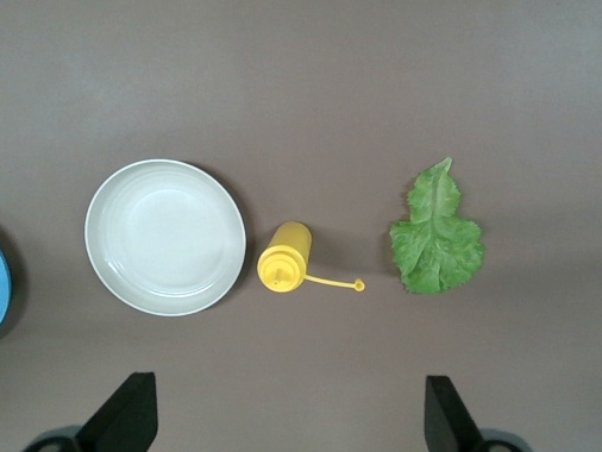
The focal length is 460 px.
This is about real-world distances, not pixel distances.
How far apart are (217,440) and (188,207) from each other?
0.33 metres

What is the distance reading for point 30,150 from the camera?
1.929 ft

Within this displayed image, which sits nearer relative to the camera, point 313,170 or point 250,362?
point 313,170

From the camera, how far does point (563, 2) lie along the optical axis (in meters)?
0.51

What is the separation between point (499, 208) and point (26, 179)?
597mm

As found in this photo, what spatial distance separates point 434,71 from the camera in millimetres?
537

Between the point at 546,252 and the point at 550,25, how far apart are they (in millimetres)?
276

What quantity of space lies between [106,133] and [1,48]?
156mm

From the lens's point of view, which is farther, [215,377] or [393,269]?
[215,377]

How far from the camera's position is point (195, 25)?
544mm

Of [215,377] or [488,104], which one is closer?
[488,104]

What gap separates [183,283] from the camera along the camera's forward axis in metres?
0.60

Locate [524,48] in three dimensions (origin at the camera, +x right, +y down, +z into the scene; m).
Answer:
(0.264, -0.210, 0.525)

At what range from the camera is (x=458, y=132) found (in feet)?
1.80

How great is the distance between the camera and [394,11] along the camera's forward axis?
20.73 inches

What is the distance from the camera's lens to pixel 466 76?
53.6 cm

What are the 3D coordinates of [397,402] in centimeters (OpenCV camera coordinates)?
(13.3, 24.2, 62.6)

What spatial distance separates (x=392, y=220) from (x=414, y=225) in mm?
30

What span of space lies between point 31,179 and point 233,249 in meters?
0.27

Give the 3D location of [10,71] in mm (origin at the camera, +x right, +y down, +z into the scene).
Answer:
(-352, -187, 569)

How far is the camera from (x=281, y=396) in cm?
63.5
